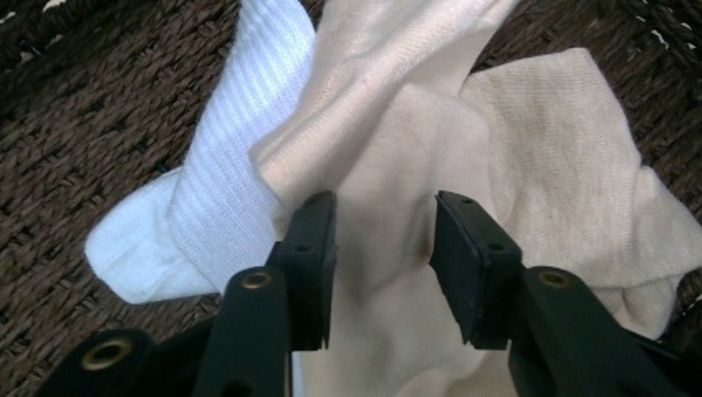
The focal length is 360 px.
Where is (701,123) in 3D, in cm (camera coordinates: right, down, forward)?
(15.4, -3.3, 15.6)

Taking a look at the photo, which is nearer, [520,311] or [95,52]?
[520,311]

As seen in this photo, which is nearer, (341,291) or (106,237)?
(341,291)

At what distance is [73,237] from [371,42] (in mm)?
127

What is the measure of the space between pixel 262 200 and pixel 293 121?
35mm

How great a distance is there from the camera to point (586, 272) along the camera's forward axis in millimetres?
124

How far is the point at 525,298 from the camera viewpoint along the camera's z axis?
0.216 feet

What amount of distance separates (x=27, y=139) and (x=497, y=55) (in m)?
0.189

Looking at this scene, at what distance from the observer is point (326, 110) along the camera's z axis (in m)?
0.081

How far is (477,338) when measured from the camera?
7.4cm

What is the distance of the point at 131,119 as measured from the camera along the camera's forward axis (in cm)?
13.9

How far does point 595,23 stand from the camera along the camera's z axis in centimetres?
15.8

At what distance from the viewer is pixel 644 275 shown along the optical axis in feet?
0.405

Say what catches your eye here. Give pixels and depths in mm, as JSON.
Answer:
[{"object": "beige sock", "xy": [431, 149], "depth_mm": 89}, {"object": "white ribbed sock", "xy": [216, 189], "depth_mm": 108}]

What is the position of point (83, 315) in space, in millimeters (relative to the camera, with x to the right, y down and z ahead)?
(-96, 43, 129)

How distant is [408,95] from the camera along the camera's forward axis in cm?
8.5

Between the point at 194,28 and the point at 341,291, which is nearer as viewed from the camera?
the point at 341,291

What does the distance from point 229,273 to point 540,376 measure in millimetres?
89
